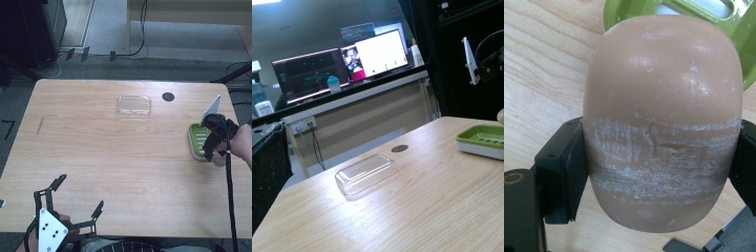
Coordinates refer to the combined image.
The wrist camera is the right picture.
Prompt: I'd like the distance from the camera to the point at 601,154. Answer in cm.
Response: 8.1 cm.

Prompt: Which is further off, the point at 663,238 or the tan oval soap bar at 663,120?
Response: The point at 663,238.

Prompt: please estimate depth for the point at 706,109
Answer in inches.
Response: 2.7 in.

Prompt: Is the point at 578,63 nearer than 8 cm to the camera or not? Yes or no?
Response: No.

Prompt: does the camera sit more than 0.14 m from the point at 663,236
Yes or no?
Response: Yes.

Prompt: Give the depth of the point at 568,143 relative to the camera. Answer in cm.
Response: 7.5 cm.

